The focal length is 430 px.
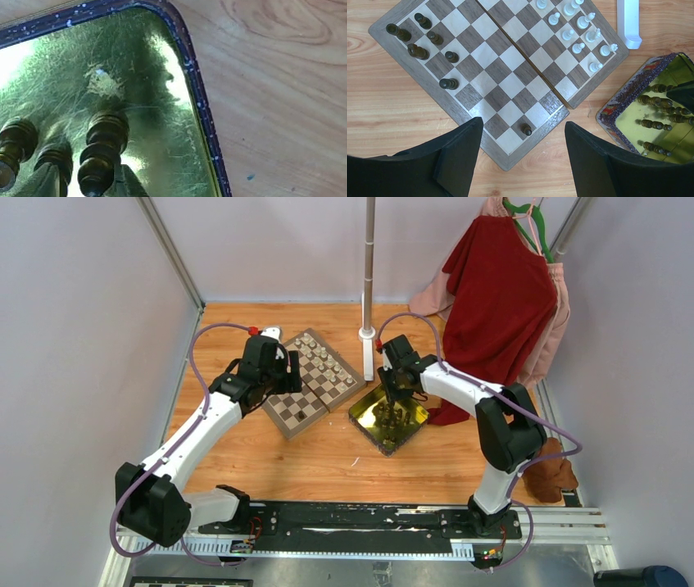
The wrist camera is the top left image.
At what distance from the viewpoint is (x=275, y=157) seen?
19.5 cm

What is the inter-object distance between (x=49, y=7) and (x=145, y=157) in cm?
7.0

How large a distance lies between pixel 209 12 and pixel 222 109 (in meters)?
0.041

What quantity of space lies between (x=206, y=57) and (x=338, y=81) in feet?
0.178

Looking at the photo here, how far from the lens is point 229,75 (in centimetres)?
18.0

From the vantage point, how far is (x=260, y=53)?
0.178 m

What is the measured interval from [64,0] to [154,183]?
0.266 feet

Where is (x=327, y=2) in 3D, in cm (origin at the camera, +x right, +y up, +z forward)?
(5.7, 3.6, 17.4)

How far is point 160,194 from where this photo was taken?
176mm

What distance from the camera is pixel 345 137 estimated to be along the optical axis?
19.4 centimetres

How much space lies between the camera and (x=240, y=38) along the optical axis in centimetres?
17.5

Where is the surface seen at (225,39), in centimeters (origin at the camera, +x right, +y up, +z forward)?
(1.9, 2.3, 17.5)

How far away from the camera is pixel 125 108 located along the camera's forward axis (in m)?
0.161

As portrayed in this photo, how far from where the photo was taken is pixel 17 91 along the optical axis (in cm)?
15.2

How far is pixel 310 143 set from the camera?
0.194 meters

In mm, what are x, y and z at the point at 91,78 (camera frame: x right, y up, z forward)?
(-30, 7, 153)
